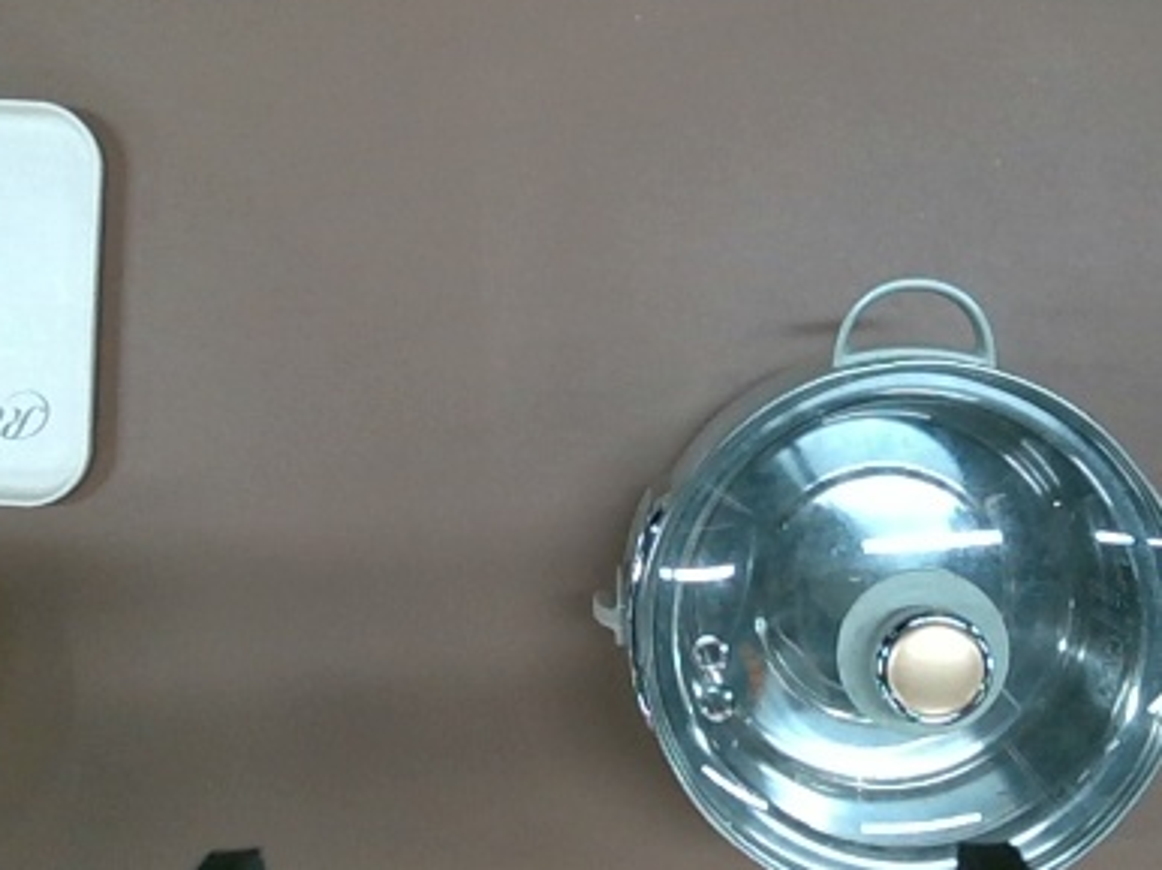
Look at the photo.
Edge to edge, how wide is the pot at pixel (919,657)? Roughly is fine. Answer: 25 centimetres
distance from camera to the pot at pixel (919,657)? Roughly is fine. Answer: 47 centimetres
